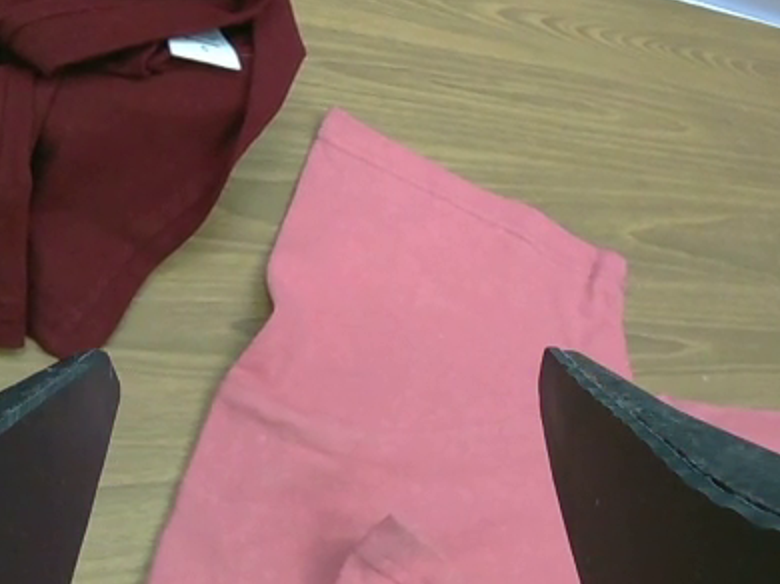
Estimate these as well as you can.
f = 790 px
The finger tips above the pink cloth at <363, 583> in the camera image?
yes

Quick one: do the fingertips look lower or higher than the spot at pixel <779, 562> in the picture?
higher

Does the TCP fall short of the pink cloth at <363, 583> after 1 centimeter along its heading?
yes

